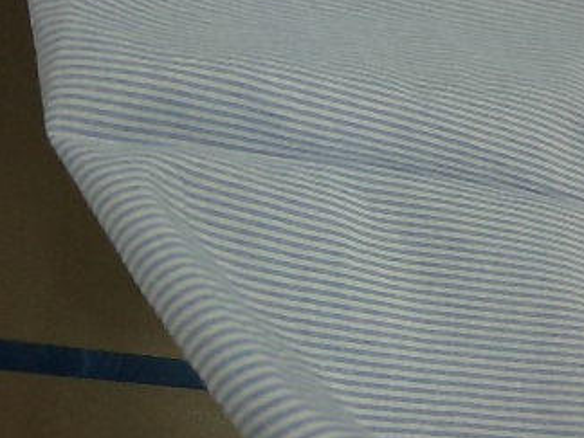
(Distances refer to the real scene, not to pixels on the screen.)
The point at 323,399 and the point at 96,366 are 5.5 in apart.
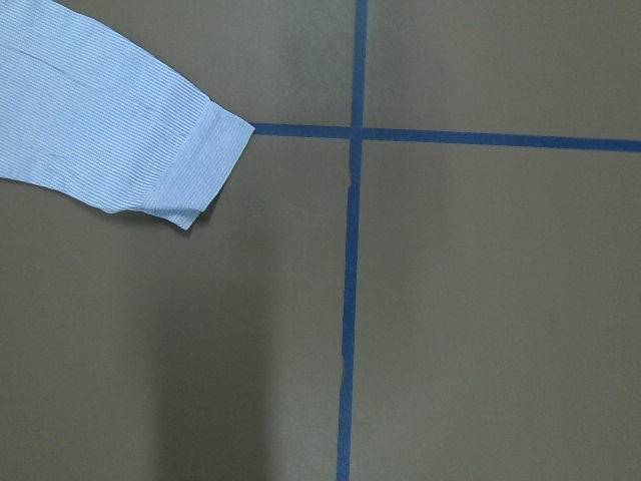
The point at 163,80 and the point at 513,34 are 11.7 in apart.
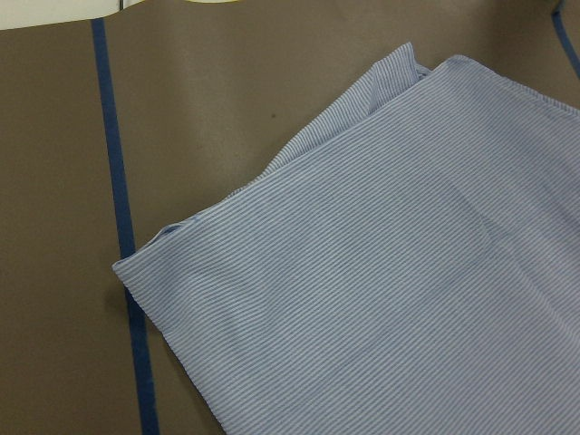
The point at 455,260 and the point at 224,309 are 6.4 in apart.
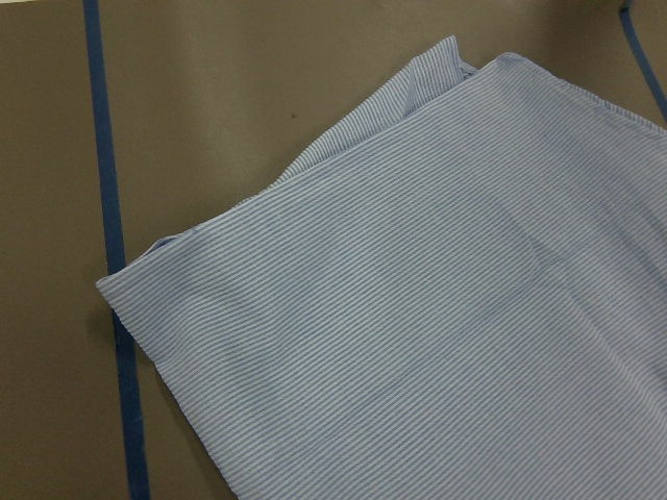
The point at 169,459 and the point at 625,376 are 10.3 in apart.
